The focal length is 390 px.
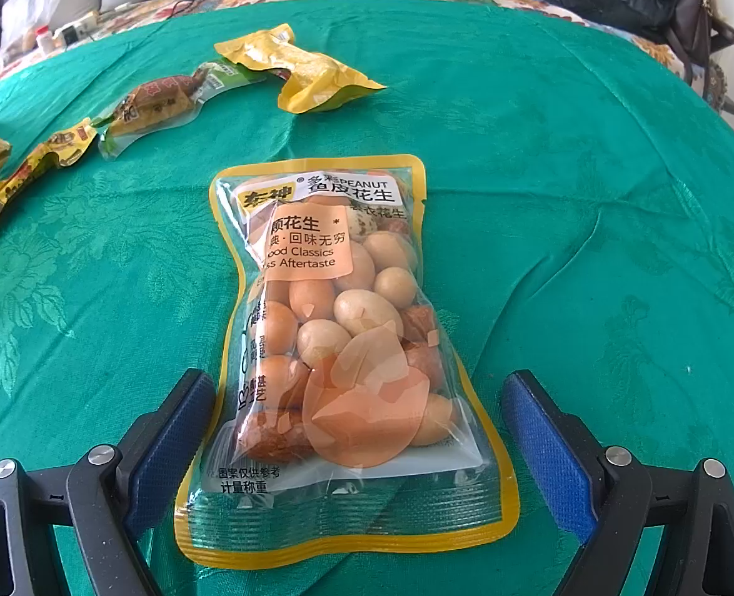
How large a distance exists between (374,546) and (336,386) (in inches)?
1.89

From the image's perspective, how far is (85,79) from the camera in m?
0.277

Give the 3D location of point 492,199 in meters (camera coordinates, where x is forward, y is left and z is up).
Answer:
(0.165, -0.057, 0.044)

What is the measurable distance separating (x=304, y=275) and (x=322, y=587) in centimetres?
9.2

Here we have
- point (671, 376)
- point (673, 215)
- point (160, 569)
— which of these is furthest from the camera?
point (673, 215)

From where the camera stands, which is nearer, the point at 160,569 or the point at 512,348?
the point at 160,569

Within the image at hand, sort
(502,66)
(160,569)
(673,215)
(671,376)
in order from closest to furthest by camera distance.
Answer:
(160,569) → (671,376) → (673,215) → (502,66)

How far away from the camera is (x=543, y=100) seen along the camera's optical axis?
0.225 metres

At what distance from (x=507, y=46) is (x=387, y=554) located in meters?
0.383

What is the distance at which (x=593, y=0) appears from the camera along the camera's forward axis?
653mm

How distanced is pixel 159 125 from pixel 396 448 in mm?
227

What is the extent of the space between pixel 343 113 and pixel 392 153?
0.048 m

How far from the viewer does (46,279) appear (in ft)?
0.458

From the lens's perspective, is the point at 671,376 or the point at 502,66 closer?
the point at 671,376

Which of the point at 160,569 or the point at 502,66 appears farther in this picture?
the point at 502,66

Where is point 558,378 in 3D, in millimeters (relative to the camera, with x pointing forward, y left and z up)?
(120, -66, -29)

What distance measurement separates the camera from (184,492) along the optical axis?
0.091 m

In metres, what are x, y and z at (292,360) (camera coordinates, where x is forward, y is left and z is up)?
(0.099, 0.019, -0.016)

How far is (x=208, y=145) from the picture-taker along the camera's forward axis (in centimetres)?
19.2

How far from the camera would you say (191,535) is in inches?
3.30

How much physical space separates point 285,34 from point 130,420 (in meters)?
0.286

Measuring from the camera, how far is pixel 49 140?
0.625 ft

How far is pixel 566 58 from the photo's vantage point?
11.16 inches
